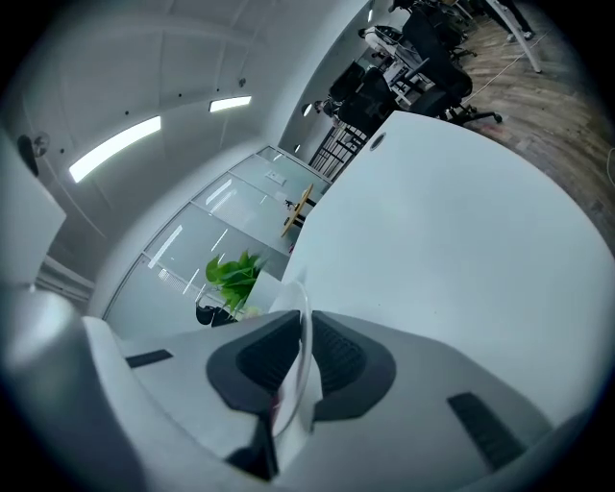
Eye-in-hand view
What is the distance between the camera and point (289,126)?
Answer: 11.5 feet
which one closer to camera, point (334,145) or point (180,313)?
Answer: Point (180,313)
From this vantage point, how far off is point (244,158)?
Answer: 10.0 feet
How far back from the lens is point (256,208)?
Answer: 8.7 feet
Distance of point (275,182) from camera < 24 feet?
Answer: Yep
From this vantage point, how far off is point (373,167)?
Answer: 1.0 feet
